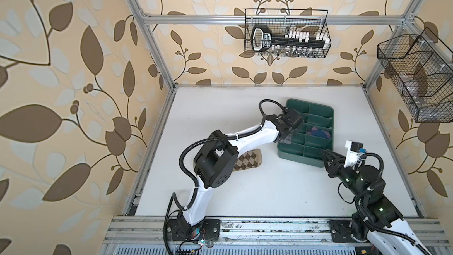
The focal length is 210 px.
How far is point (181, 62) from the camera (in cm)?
113.3
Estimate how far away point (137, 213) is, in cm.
80.2
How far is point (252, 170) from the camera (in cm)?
90.2
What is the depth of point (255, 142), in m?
0.582
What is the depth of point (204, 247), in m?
0.718
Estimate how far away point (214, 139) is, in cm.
53.4
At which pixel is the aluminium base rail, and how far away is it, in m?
(129, 238), 0.740 m
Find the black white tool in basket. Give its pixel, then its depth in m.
(292, 43), 0.840 m
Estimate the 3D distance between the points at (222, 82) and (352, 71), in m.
0.766
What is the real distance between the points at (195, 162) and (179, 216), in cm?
23.7
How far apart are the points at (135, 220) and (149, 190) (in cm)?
11.7
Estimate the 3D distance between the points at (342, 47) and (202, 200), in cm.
95.2
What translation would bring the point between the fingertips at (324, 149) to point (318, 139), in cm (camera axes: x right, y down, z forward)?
1.9, -1.5, 13.8
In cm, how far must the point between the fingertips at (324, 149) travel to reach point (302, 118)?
15.6
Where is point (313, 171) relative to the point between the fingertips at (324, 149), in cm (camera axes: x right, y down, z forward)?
-0.8, 11.9, 11.3
